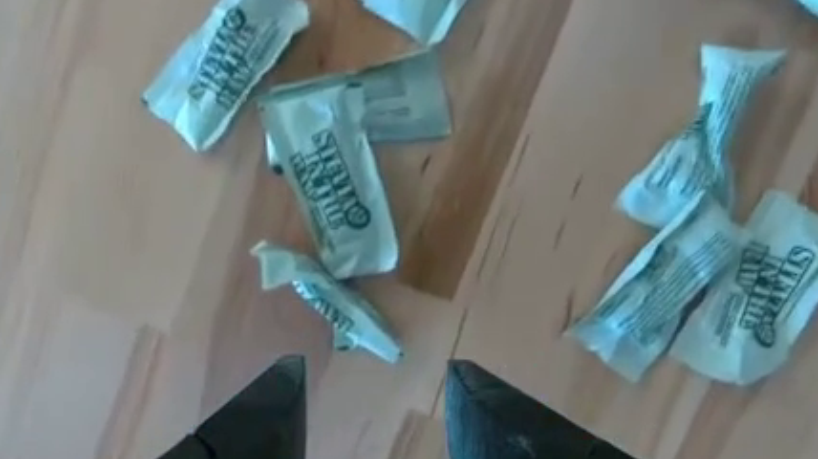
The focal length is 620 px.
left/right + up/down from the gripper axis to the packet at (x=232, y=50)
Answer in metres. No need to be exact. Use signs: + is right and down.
[-0.04, -0.06]

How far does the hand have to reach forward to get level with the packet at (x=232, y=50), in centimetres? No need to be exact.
12

